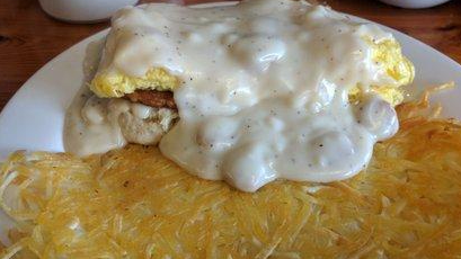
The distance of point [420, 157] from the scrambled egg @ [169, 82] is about 5 inches.
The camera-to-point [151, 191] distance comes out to 16 inches.
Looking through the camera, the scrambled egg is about 17 inches away.
